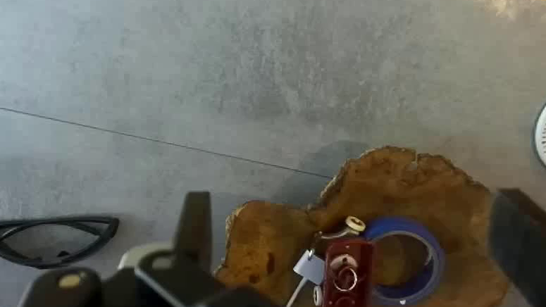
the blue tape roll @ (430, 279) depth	0.535 m
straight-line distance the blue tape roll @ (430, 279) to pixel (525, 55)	0.243 m
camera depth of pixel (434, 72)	0.521 m
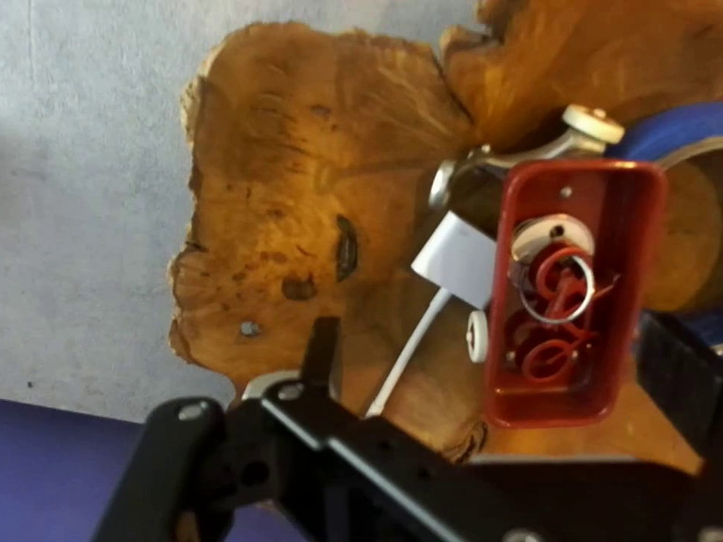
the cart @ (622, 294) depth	0.186 m
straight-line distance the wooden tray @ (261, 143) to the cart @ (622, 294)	0.132 m
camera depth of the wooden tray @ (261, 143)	0.183 m
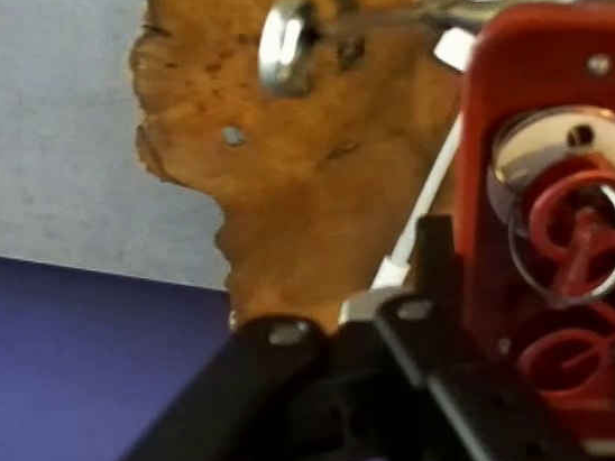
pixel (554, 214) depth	0.149 m
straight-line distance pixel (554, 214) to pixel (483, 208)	0.013 m
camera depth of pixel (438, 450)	0.100 m
